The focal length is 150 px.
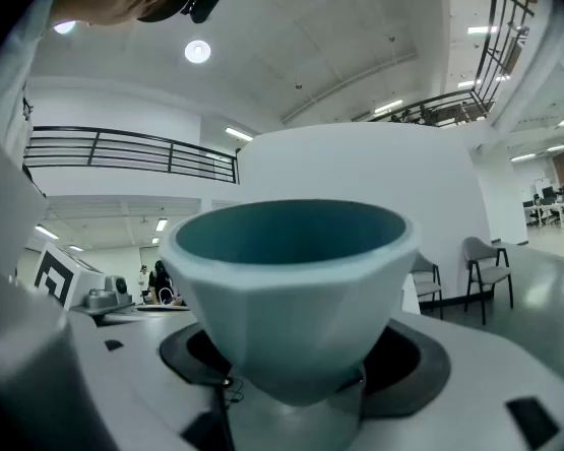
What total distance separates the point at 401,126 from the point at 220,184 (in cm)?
350.1

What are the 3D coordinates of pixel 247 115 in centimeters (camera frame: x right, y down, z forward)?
(-123.2, -373.9, 459.0)

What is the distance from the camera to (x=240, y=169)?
3.708 m

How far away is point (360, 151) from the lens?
183.5cm

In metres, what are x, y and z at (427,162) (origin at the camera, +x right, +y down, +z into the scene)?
(1.690, -0.781, 1.283)

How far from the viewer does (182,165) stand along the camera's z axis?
295.8cm

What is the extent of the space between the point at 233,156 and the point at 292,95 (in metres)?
3.418

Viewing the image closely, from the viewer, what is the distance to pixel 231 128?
194.77 inches

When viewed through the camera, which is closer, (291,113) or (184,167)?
(184,167)

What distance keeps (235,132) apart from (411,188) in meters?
5.898

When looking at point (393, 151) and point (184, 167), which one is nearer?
point (393, 151)

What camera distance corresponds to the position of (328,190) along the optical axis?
2.162 metres

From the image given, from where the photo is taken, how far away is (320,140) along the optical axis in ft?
7.329

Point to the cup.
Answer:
(292, 285)

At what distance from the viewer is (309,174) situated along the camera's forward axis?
237.5 cm

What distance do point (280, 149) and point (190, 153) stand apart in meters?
2.022

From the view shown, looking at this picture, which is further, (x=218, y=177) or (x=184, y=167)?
(x=218, y=177)

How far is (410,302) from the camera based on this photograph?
1.789 feet
